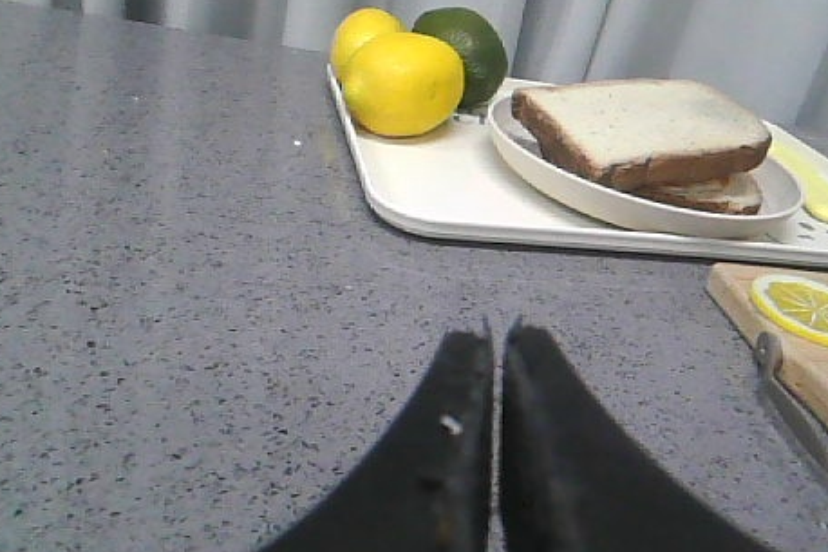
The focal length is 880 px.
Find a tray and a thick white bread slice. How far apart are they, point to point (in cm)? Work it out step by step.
Tray: pixel (440, 185), depth ≈ 49.8 cm
Thick white bread slice: pixel (628, 134), depth ≈ 51.4 cm
Gap across the image ≈ 11.2 cm
Depth gap = 51.4 - 49.8 = 1.6 cm
Straight-line distance = √(gap across the image² + depth gap²) = √(11.2² + 1.6²) = 11.3 cm
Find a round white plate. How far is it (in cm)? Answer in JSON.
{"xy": [624, 210], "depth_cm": 46.7}
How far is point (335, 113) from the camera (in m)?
0.569
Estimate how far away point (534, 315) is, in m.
0.380
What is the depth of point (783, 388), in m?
0.366
